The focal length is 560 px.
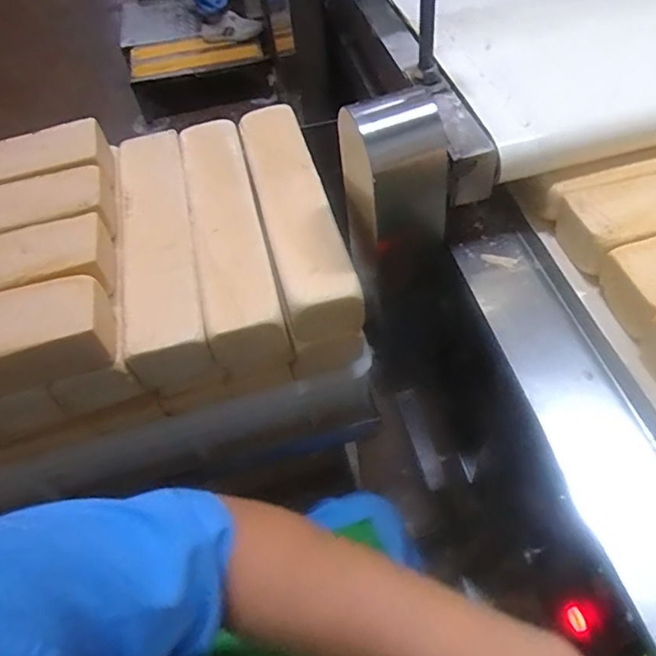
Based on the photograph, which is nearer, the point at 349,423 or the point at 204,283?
the point at 204,283

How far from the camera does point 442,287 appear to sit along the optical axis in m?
0.654

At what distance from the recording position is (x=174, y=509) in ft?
1.058

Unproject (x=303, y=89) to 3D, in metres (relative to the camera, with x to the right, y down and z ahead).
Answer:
(-0.054, -0.524, 1.201)

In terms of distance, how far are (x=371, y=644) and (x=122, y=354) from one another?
0.350 metres

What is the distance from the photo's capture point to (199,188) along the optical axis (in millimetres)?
664

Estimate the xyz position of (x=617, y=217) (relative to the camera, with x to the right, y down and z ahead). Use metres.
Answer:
(0.281, -0.107, 0.532)

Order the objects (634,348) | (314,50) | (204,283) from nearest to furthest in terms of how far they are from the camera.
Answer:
(634,348)
(204,283)
(314,50)

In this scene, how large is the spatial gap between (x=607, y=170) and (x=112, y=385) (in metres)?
0.549

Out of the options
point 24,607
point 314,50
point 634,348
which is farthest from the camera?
point 314,50

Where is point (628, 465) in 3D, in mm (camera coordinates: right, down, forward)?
(248, 113, 460)

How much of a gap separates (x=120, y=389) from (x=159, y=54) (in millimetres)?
1962

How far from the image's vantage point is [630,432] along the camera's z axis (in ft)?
1.520

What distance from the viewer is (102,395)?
0.555 meters

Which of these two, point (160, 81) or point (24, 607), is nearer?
point (24, 607)

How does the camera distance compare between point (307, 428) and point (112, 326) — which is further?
point (307, 428)

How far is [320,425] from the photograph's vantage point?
0.717m

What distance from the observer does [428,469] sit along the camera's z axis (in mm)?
1145

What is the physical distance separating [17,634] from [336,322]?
15.67 inches

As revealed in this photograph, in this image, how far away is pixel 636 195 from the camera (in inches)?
21.58

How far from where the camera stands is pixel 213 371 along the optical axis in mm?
592

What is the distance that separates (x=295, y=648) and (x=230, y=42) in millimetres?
2333

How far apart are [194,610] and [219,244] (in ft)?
1.305
